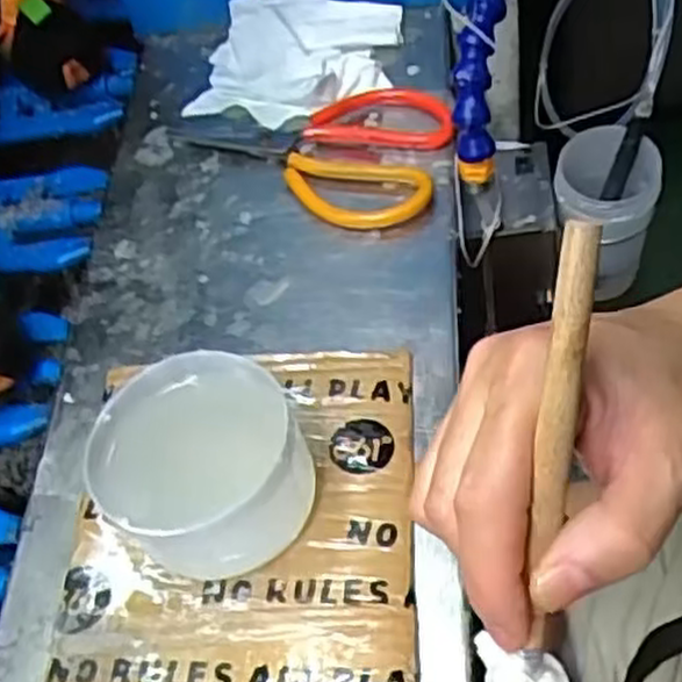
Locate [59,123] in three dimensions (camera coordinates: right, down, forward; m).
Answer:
(-0.235, -0.182, 0.768)

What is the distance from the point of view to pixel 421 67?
67.1cm

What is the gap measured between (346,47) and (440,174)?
160 millimetres

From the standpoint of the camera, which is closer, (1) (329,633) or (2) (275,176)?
(1) (329,633)

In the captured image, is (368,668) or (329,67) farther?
(329,67)

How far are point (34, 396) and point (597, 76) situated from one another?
1.147 m

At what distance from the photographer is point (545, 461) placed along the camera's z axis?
9.37 inches

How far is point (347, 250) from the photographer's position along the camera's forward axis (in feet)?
1.866

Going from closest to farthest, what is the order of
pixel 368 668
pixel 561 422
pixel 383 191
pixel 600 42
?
pixel 561 422 → pixel 368 668 → pixel 383 191 → pixel 600 42

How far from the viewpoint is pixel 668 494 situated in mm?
241

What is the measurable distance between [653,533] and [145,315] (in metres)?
0.397

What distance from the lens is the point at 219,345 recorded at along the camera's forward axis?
0.540 meters

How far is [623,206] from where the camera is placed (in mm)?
612

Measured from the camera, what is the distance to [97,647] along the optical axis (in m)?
0.427

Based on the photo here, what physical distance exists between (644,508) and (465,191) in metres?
0.390

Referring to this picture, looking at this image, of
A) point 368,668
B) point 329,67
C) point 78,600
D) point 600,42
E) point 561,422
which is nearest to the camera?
point 561,422

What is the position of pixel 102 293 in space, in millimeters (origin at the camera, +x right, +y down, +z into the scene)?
(-153, -30, 580)

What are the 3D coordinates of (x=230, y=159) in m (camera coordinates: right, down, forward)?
(-0.078, -0.129, 0.641)

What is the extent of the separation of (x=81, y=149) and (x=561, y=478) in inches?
26.05

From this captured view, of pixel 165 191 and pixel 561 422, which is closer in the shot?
pixel 561 422

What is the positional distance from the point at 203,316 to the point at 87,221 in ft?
0.587

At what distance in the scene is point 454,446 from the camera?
0.860ft

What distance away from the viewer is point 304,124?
0.634 m
